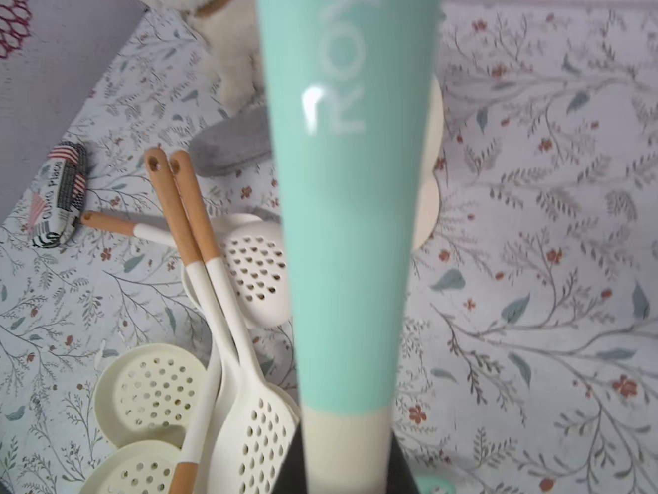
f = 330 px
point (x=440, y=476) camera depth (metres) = 0.275
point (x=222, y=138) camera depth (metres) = 0.420
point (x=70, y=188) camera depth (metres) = 0.492
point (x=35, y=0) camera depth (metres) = 0.567
